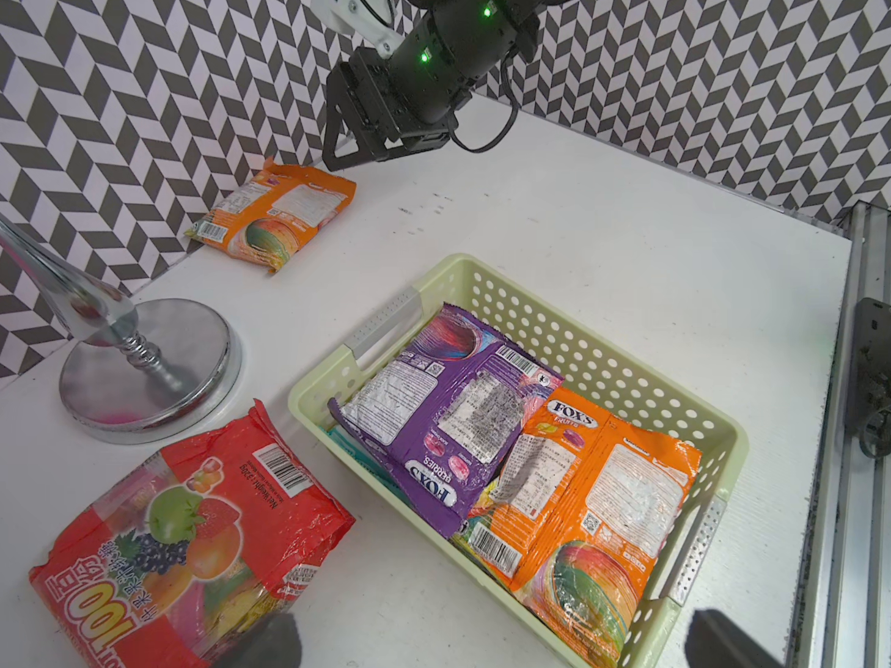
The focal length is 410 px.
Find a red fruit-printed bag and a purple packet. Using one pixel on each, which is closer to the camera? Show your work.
Red fruit-printed bag: at (188, 547), depth ~ 27.9 cm
Purple packet: at (442, 403), depth ~ 32.2 cm
Depths: 27.9 < 32.2
Closer to the camera: red fruit-printed bag
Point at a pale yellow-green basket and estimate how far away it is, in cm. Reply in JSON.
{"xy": [645, 389], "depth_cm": 35.5}
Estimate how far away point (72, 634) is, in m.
0.256
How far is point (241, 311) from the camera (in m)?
0.453
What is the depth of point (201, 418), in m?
0.386
